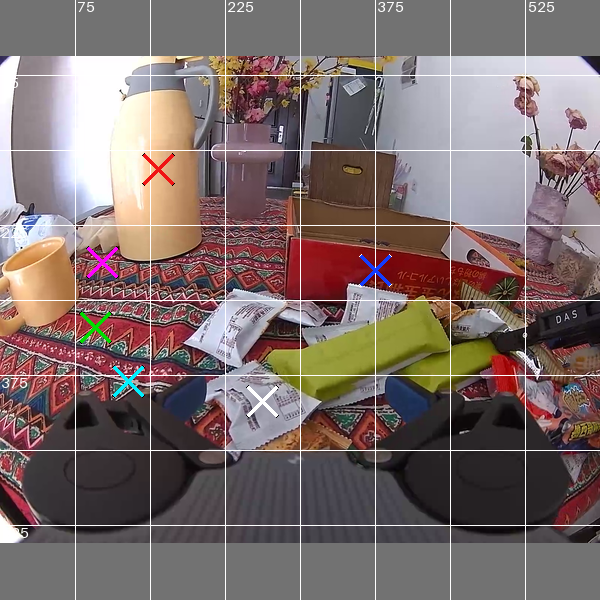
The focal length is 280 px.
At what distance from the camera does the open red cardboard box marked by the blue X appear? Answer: 0.278 m
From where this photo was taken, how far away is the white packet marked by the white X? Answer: 0.158 m
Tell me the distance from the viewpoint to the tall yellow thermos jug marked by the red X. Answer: 0.301 m
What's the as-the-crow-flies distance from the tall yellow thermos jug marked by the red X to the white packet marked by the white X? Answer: 0.318 m
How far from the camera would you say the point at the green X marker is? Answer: 0.238 m
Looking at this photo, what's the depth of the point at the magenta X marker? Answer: 0.350 m
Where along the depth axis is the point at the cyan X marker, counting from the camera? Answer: 0.191 m
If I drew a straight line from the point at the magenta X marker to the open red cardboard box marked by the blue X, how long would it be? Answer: 0.386 m
